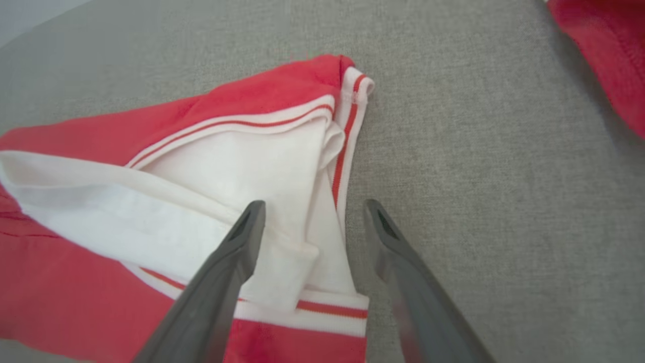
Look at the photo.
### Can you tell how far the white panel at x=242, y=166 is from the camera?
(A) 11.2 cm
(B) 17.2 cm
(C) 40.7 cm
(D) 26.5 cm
A

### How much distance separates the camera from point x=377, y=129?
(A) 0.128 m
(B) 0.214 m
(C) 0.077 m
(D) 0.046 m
A

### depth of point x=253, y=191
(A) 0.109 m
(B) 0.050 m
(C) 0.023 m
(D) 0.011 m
A

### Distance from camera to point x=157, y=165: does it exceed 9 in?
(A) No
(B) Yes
A

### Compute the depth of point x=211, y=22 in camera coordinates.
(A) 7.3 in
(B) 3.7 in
A

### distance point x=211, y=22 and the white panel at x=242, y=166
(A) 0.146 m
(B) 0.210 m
A

